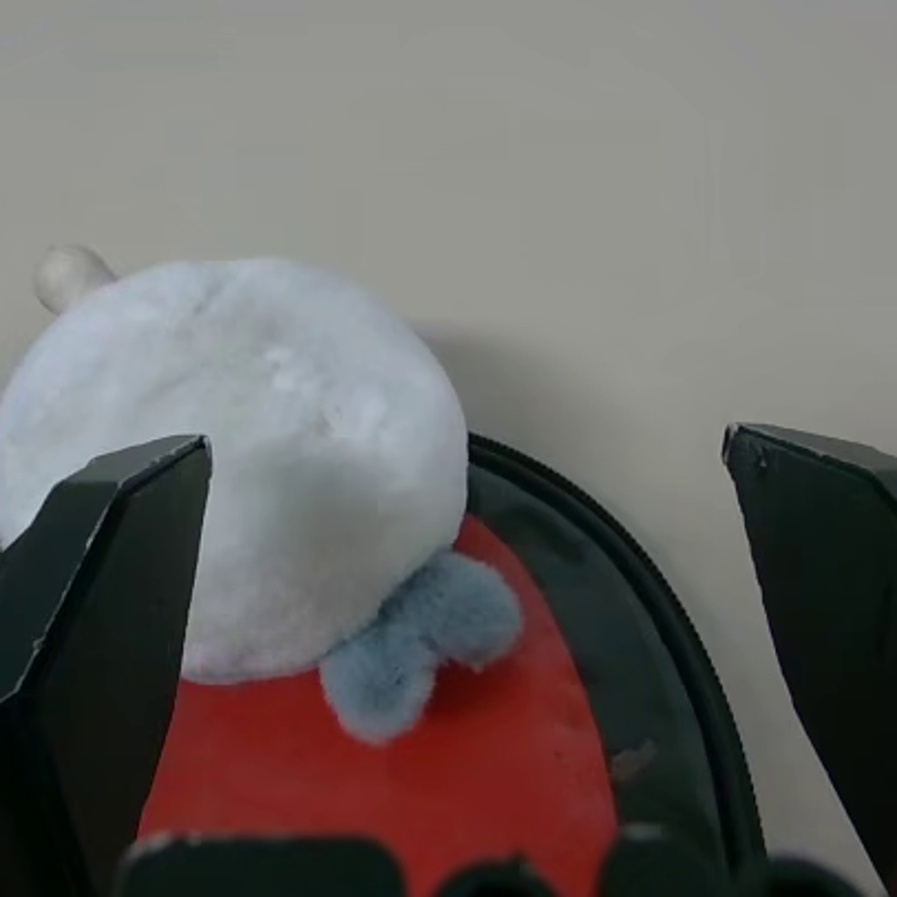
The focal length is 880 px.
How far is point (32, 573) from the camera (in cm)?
6.7
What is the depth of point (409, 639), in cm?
13.8
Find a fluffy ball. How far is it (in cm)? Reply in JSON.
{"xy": [233, 454], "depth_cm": 13.1}
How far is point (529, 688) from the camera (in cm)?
14.6
